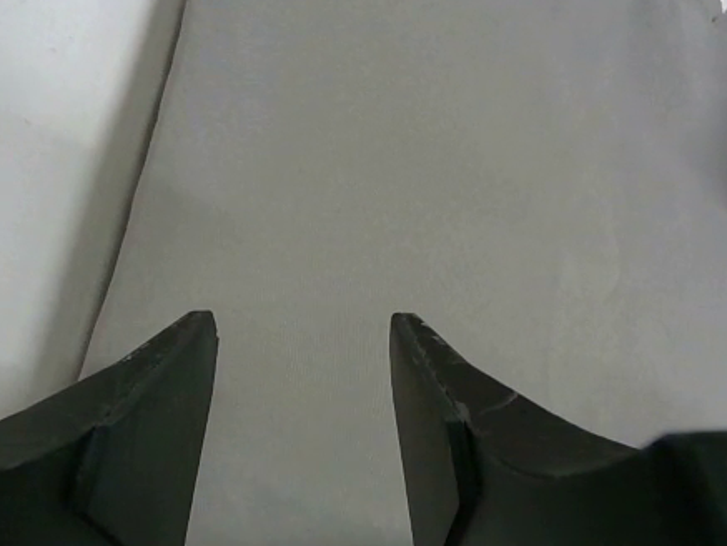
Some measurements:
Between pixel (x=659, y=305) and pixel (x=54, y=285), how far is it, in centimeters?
They're about 29.2 centimeters apart.
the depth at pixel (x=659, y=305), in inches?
About 13.7 inches.
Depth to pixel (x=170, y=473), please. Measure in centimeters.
The camera is 10.8 centimeters from pixel (x=170, y=473).
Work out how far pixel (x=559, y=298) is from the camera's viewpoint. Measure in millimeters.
I'd estimate 312 millimeters.
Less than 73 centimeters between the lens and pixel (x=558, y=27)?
yes
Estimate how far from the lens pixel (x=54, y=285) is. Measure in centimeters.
Its depth is about 20.4 centimeters.
